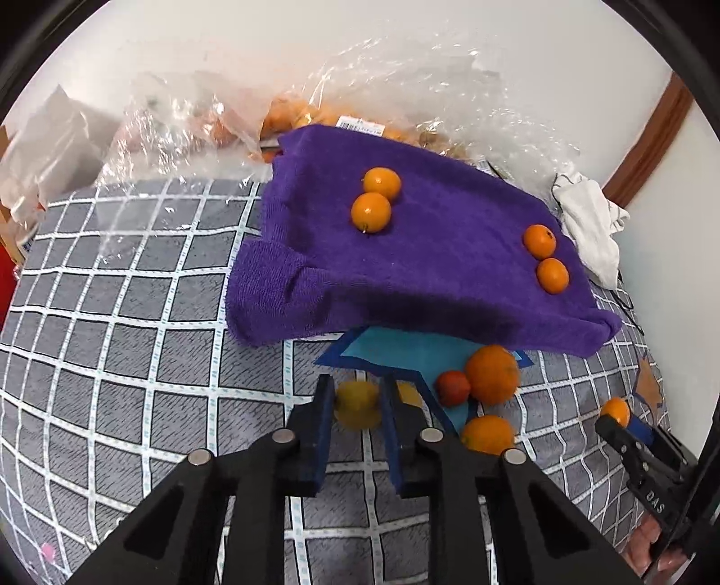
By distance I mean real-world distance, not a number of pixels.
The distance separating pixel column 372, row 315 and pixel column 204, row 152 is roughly 22.1 centimetres.
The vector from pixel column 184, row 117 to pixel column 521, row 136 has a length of 46.4 centimetres.
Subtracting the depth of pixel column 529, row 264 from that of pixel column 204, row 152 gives -6.0 centimetres.
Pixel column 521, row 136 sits 31.6 centimetres from the camera.
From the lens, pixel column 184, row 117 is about 18.4 centimetres away.
